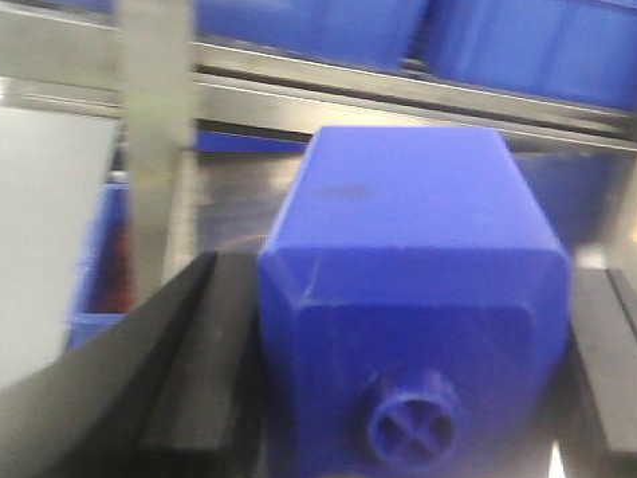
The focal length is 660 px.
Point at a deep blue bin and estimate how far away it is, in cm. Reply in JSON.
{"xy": [415, 265], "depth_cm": 8.5}
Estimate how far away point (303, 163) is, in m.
0.116
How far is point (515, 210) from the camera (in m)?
0.096
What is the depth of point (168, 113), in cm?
63.8
